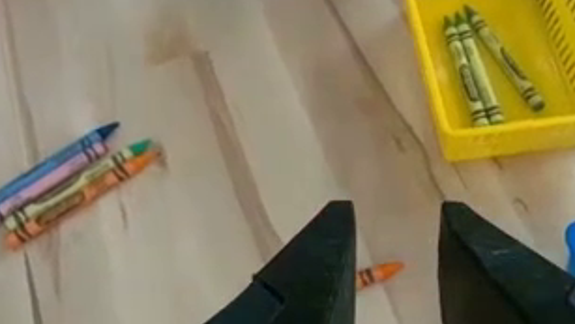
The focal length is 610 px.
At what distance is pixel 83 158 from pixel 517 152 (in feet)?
0.838

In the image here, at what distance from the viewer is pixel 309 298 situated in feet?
0.233

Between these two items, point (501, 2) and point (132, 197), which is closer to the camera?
point (132, 197)

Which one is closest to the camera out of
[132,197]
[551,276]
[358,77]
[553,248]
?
[551,276]

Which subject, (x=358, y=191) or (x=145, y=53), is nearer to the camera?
(x=358, y=191)

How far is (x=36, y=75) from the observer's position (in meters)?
0.410

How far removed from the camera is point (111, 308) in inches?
13.09

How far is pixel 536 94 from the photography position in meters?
0.360

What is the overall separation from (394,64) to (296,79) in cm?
6.4

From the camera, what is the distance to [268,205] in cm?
35.3

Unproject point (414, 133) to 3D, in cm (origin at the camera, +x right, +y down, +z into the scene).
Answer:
(7.8, -1.7, 36.7)

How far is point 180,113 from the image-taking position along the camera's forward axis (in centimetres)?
38.7

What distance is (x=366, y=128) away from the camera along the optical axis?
372 millimetres

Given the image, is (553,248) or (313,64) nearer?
(553,248)

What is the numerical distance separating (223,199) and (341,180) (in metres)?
0.069

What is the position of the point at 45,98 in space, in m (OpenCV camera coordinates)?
(-0.151, -0.041, 0.400)

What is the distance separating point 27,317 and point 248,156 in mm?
144

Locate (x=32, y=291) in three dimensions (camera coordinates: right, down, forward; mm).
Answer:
(-134, 68, 341)

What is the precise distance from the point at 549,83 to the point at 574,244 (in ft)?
0.456

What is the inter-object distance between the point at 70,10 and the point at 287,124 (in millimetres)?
181

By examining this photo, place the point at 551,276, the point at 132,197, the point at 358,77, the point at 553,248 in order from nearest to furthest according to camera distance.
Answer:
the point at 551,276 < the point at 553,248 < the point at 132,197 < the point at 358,77

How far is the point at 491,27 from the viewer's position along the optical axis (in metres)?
0.395

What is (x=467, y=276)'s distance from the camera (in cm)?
8.6
